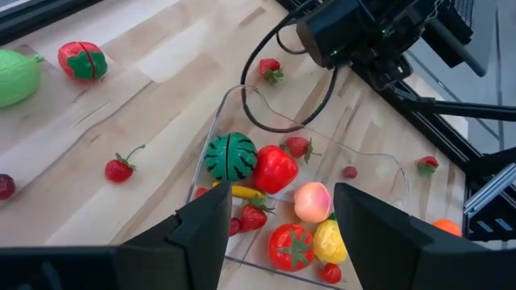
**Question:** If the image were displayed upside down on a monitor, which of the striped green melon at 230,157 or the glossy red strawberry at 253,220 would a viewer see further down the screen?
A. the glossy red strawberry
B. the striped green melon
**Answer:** B.

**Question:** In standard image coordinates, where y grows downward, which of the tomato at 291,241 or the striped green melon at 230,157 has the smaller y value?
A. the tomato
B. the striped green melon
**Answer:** B.

